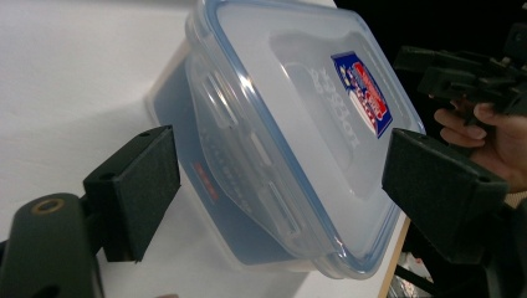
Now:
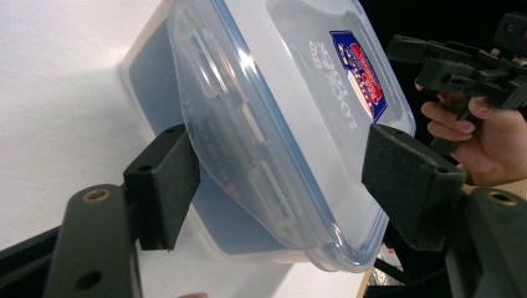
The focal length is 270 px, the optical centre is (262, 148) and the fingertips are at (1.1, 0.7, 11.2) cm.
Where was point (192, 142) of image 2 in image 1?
[208, 164]
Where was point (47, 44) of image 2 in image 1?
[86, 84]
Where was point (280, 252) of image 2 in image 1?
[294, 262]
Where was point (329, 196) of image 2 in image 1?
[331, 211]
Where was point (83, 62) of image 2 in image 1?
[115, 98]
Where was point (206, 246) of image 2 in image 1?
[225, 257]
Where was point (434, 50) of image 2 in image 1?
[443, 59]
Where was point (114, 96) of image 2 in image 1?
[141, 124]
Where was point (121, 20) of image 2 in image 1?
[147, 59]
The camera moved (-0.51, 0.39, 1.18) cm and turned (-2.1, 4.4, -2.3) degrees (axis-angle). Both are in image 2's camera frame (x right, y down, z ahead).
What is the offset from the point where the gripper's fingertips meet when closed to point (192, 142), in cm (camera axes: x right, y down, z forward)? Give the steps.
Same point in image 1: (208, 164)
Lens distortion: small
Corrected for the turn = (208, 164) rotated by (2.1, -4.4, 2.3) degrees = (186, 152)
Disparity in y = 152 - 142 = 10 px
Pixels from centre = 152 - 148 = 4 px
Depth = (focal length * move down - pixels from centre * move ahead) / disparity = (270 * 0.39 - 4 * 1.18) / 10 = (105.3 - 4.72) / 10 = 100.58 / 10 = 10.1 cm
Right of the camera = (x - centre x) * depth / focal length = (192 - 262) * 10.1 / 270 = -2.6 cm
Down from the camera = (y - centre y) * depth / focal length = (142 - 148) * 10.1 / 270 = -0.2 cm
From the fingertips = (right, down, depth) - fingertips = (-2.6, -0.2, 10.1) - (1.1, 0.7, 11.2) = (-3.7, -0.9, -1.1) cm
Would the fingertips close on that exact spot? maybe
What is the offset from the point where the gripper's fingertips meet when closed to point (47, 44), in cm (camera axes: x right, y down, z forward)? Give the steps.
Same point in image 1: (86, 84)
Lens distortion: small
Corrected for the turn = (86, 84) rotated by (2.1, -4.4, 2.3) degrees = (56, 62)
Disparity in y = 62 - 44 = 18 px
Pixels from centre = 62 - 148 = -86 px
Depth = (focal length * move down - pixels from centre * move ahead) / disparity = (270 * 0.39 - (-86) * 1.18) / 18 = (105.3 - (-101.48)) / 18 = 206.78 / 18 = 11.5 cm
Right of the camera ~ -9.3 cm
Down from the camera ~ -4.5 cm
From the fingertips = (right, down, depth) - fingertips = (-9.3, -4.5, 11.5) - (1.1, 0.7, 11.2) = (-10.4, -5.2, 0.3) cm
Would the fingertips close on that exact spot? no
